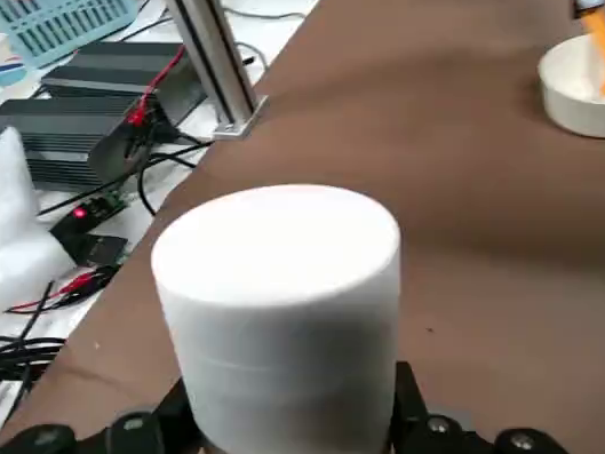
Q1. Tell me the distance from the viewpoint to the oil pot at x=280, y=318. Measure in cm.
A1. 8.0 cm

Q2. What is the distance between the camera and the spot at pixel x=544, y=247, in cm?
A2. 33.1 cm

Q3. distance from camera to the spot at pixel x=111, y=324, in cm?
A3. 39.4 cm

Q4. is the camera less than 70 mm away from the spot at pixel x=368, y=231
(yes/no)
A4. No

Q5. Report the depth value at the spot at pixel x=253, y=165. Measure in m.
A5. 0.493 m

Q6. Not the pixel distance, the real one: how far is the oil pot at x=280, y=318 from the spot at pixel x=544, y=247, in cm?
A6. 31.5 cm

